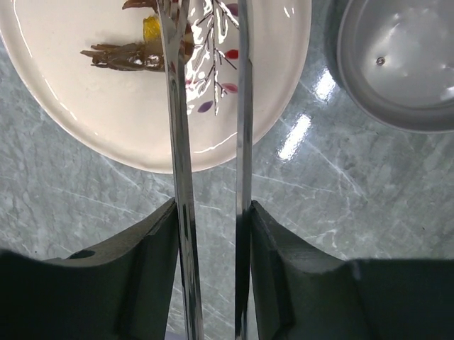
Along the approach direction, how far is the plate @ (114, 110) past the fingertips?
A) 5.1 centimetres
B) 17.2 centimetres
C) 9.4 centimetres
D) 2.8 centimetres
C

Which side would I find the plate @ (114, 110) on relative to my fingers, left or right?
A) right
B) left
B

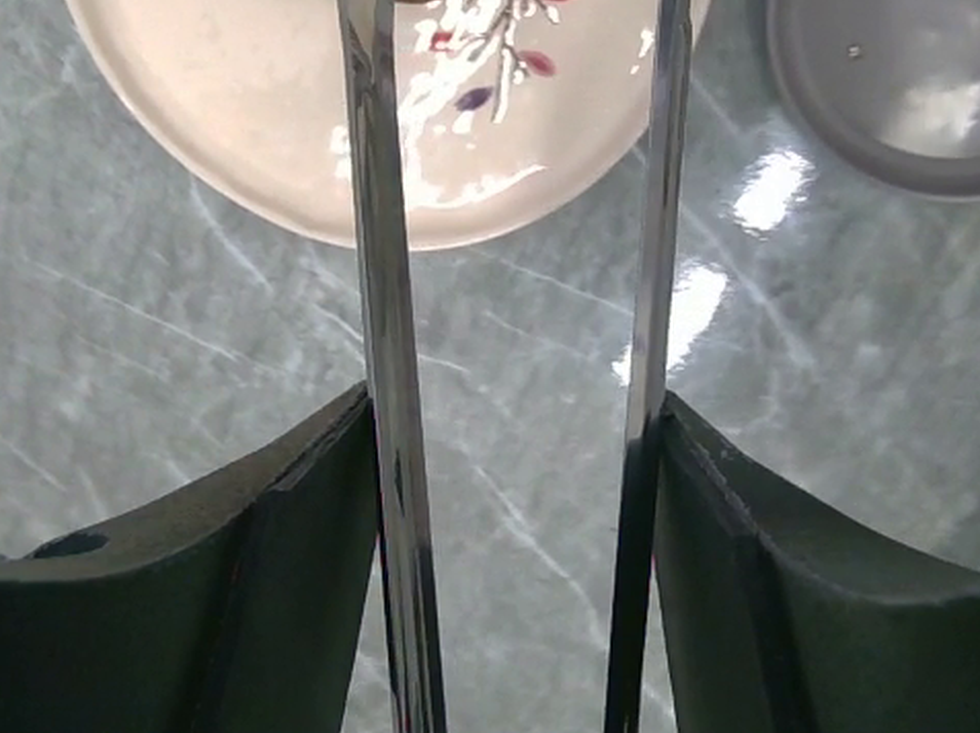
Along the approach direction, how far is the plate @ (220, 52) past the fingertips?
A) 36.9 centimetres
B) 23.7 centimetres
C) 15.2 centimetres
C

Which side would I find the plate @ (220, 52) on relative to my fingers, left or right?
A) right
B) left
B

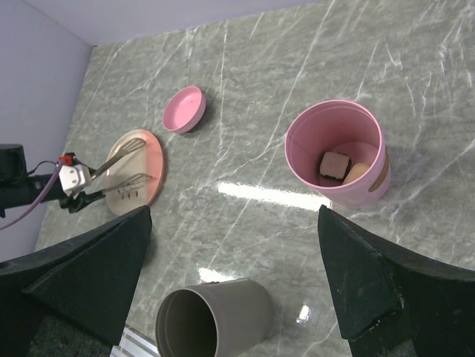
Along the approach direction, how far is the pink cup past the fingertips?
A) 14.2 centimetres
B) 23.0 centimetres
B

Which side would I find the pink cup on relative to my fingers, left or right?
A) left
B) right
B

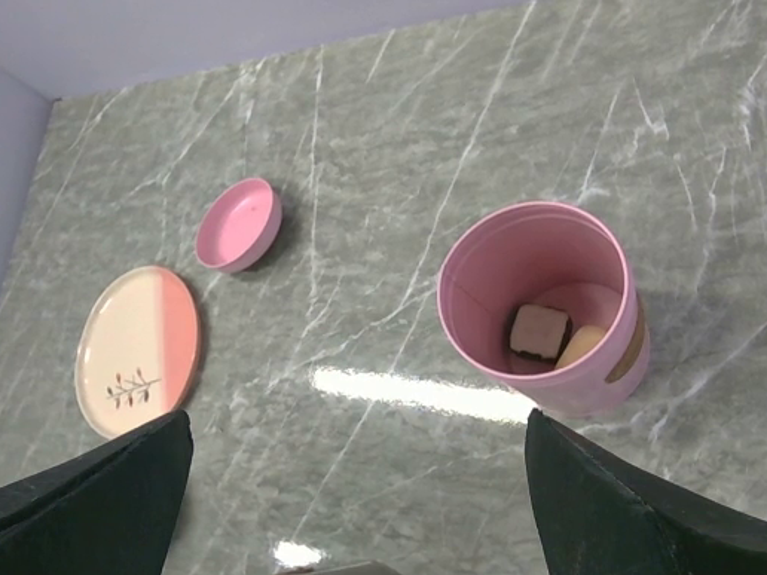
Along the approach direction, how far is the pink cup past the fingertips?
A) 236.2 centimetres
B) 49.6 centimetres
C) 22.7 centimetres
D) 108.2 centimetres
C

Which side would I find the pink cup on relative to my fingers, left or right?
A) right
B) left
A

